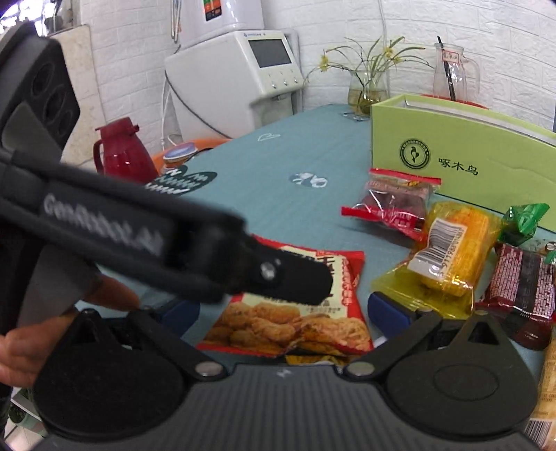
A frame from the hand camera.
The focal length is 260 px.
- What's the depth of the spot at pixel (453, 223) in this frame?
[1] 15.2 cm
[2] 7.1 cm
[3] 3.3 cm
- [1]
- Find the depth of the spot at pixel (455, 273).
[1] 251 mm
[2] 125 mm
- [2]
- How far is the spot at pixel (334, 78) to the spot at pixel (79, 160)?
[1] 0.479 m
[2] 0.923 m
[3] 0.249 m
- [2]
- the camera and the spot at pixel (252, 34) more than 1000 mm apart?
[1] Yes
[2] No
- [2]
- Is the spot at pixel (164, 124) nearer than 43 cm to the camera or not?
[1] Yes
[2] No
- [2]
